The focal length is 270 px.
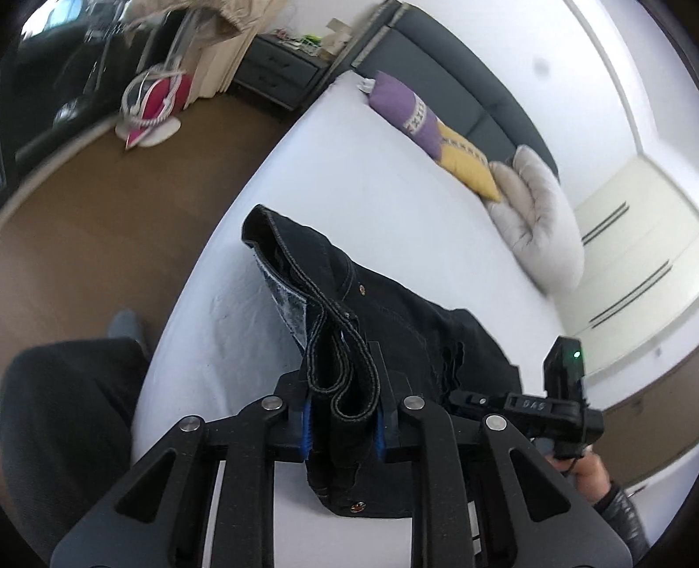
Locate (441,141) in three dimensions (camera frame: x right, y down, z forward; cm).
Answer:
(45.9, -70.7, 115.8)

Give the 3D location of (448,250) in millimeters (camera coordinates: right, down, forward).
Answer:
(255, -86, 665)

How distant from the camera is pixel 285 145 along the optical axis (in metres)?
0.47

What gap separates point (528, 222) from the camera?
116.6 cm

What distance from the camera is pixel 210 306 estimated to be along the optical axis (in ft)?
0.78

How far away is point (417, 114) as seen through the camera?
1032mm

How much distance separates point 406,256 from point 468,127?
5.551ft

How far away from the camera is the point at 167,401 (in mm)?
171

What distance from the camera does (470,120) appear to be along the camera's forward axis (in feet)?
5.03

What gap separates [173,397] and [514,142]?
2.35 m

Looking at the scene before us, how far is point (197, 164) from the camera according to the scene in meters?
1.07

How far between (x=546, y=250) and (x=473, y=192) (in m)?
0.54

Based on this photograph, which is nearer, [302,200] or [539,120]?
[302,200]

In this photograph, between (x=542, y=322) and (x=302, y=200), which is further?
(x=542, y=322)

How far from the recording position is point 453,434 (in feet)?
0.22

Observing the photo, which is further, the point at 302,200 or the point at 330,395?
the point at 302,200

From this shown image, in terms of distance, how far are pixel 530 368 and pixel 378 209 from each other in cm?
70.6
